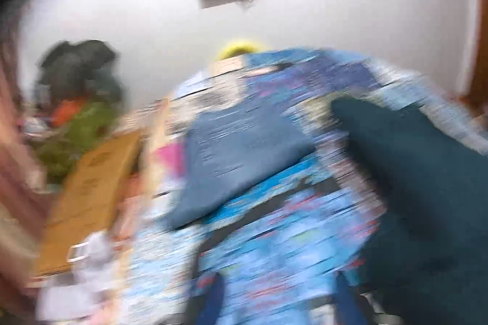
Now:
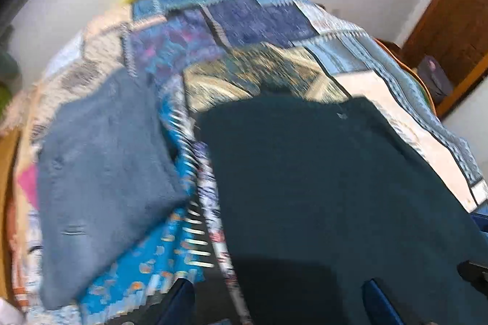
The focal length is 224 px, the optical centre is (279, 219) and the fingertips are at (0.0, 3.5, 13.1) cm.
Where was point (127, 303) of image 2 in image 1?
[267, 196]
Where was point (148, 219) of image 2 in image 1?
[290, 157]
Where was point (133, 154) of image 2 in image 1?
[279, 130]
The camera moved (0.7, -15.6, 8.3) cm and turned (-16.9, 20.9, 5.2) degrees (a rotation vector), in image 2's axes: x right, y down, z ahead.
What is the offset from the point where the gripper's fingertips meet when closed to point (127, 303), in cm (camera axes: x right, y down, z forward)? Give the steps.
Match in image 1: (267, 196)
Lens distortion: too large to triangulate
Depth ≈ 13.9 cm
Right of the camera ≈ -12.2 cm
Down from the camera ≈ 6.7 cm
Offset = (right, down, depth) - fingertips = (-12.2, 6.7, 13.9) - (0.0, 3.5, 13.1) = (-12.2, 3.2, 0.8) cm
Between the fingers? no
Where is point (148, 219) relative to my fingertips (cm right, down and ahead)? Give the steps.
Match in image 1: (290, 157)
Lens distortion: noticeable, but triangulation still works here
Without the rotation = (290, 157) rotated by (16.9, -20.9, -5.2) degrees = (190, 73)
Parallax in y = 73 - 219 = -146 px
Pixels from centre = 73 - 219 = -146 px
Depth = (focal length × move down - pixels from centre × move ahead) / parallax = (224 × (-15.6) - (-146) × 8.3) / (-146) = (-3494.4 - (-1211.8)) / (-146) = -2282.6 / (-146) = 15.6 cm
Right of the camera ≈ -10.5 cm
Down from the camera ≈ 0.0 cm
Offset = (right, down, depth) - fingertips = (-10.5, 0.0, 15.6) - (0.0, 3.5, 13.1) = (-10.5, -3.5, 2.5) cm
Between the fingers? no
